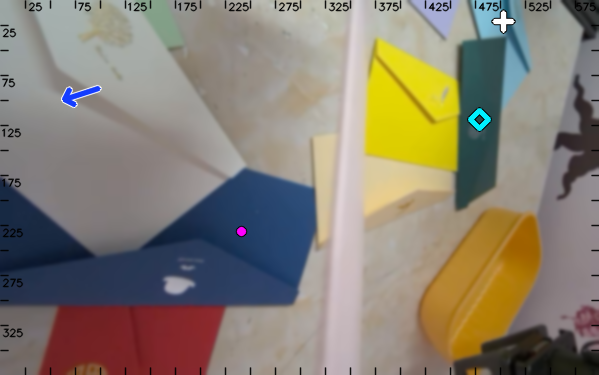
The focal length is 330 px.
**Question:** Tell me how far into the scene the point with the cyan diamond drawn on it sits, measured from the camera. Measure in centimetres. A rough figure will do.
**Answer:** 43cm

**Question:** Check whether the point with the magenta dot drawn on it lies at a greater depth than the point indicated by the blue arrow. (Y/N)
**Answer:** Y

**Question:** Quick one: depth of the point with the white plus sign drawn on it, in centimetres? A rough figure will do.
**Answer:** 40cm

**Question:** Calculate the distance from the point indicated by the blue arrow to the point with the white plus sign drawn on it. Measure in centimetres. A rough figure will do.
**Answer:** 49cm

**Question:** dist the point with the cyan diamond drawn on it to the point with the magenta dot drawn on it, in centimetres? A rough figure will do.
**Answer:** 35cm

